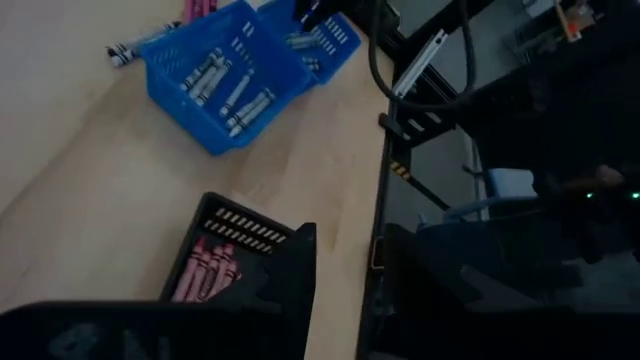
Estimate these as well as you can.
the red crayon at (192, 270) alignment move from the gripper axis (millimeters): 119 to the left, then 106 down
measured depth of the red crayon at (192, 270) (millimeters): 270
